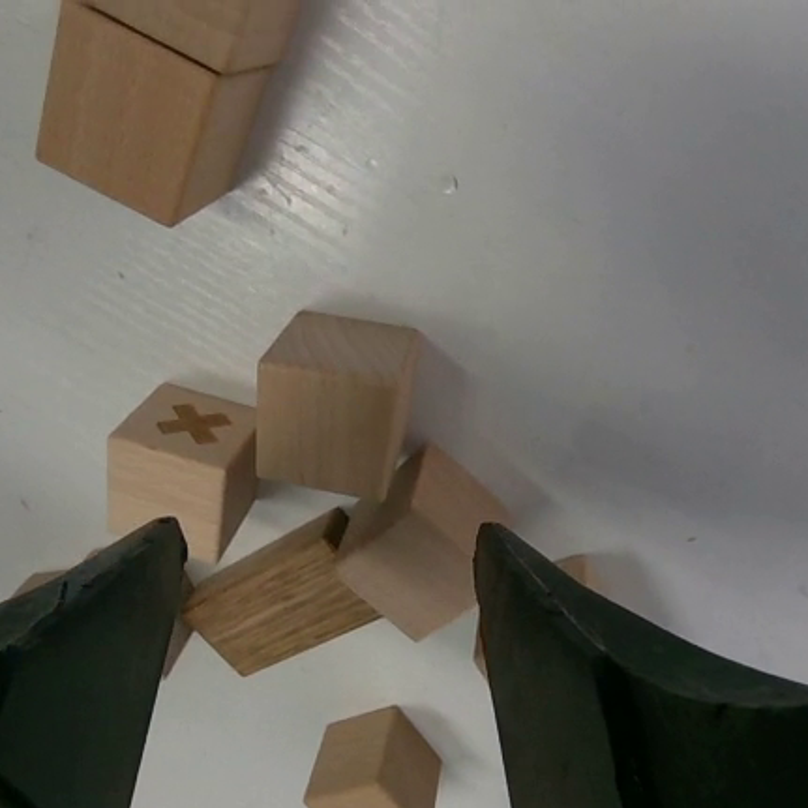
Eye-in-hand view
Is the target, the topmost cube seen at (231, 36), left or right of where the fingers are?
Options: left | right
left
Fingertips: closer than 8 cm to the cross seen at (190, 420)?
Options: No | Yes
Yes
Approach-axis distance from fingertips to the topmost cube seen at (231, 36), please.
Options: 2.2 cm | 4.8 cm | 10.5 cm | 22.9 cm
4.8 cm
